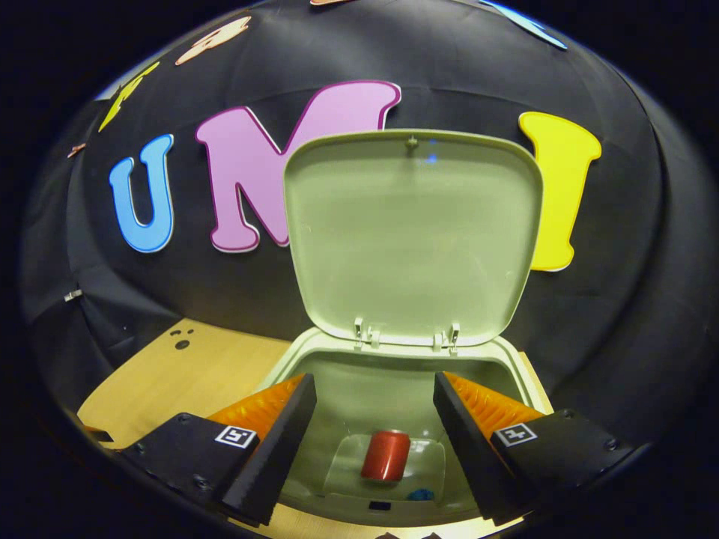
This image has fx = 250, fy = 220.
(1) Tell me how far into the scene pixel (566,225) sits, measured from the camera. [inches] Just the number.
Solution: 10.7
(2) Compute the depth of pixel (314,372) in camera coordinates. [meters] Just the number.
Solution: 0.223
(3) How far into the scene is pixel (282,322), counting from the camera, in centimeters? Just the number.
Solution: 53.6
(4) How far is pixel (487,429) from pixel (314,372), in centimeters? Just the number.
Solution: 18.9
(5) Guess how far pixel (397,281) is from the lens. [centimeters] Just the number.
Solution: 18.8
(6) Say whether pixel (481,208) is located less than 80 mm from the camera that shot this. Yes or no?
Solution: No
